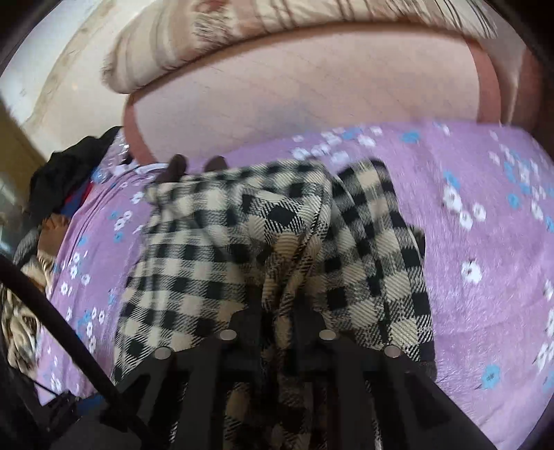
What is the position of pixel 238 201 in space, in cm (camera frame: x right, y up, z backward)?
(-2.4, 2.5, -14.2)

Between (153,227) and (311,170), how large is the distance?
6.23 inches

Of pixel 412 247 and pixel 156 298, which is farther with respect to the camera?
pixel 156 298

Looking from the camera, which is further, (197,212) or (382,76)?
(382,76)

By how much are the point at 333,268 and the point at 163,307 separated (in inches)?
4.90

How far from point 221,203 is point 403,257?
126mm

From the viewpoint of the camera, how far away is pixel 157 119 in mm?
312

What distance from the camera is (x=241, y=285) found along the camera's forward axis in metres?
0.137

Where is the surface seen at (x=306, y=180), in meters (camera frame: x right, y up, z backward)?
(0.023, 0.040, -0.142)

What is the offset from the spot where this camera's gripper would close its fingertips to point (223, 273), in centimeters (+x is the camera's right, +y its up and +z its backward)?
(-3.6, 1.2, -1.4)

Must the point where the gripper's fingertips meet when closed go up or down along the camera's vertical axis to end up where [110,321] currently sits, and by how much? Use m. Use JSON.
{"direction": "down", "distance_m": 0.074}

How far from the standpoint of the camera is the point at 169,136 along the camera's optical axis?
33.5cm

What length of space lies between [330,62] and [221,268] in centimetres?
30.5

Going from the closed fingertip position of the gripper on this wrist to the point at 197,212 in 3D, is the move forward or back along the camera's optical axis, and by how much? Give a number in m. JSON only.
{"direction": "forward", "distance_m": 0.025}

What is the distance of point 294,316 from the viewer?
0.094m

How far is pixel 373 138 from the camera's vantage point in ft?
0.777

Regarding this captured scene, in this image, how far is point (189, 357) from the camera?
0.217 ft

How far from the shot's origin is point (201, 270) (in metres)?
0.147

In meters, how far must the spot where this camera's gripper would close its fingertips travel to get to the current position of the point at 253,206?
0.058

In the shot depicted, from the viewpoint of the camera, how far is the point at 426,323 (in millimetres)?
86

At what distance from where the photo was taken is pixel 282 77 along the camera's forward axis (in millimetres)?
247

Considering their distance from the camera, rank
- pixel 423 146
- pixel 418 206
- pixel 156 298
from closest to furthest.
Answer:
pixel 156 298
pixel 418 206
pixel 423 146

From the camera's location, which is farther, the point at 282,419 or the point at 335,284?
the point at 335,284

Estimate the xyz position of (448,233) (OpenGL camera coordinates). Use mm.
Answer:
(156, 5, -143)

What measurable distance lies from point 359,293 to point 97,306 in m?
0.355

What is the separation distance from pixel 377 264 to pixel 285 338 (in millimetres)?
67

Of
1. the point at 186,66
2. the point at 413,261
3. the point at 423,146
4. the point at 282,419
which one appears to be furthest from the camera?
the point at 186,66
